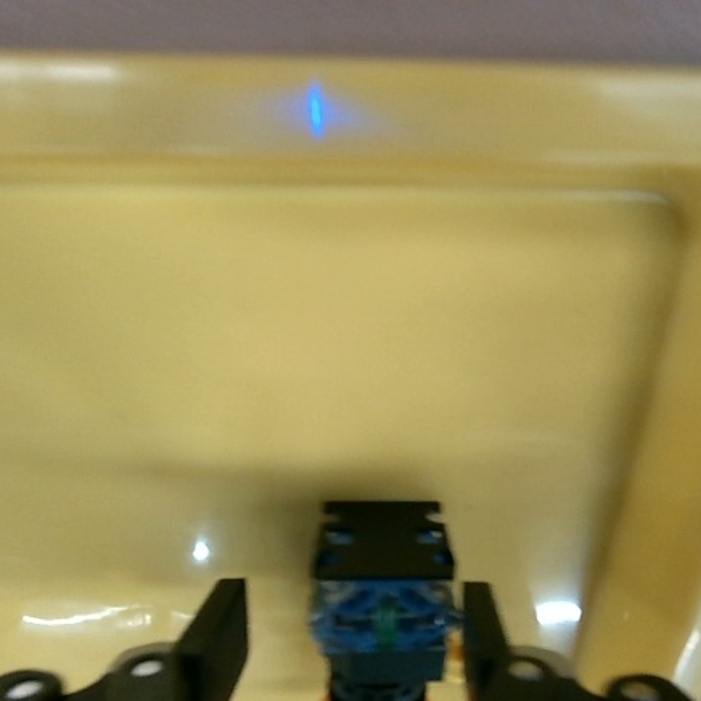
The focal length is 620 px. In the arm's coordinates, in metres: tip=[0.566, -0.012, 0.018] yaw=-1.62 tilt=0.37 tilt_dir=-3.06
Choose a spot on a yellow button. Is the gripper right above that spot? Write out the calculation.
Yellow button: at (380, 605)
Spot straight below the gripper: (358, 614)
Gap right in the picture ≈ 0.006 m
Gap up in the picture ≈ 0.010 m
Picture right, in the arm's axes = (cos(yaw), sin(yaw)) = (cos(-1.62), sin(-1.62)) = (-0.049, -0.999)
Picture up, in the arm's axes = (-sin(yaw), cos(yaw)) = (0.999, -0.049)
Move = gap right * picture right + gap up * picture up = 0.006 * (-0.049, -0.999) + 0.010 * (0.999, -0.049) = (0.010, -0.006) m
Goal = tip + move = (0.566, -0.012) + (0.010, -0.006) = (0.576, -0.018) m
Length of the move = sqrt(0.010^2 + (-0.006)^2) = 0.012 m
Lined up (within 0.02 m)? 0.012 < 0.02, so yes
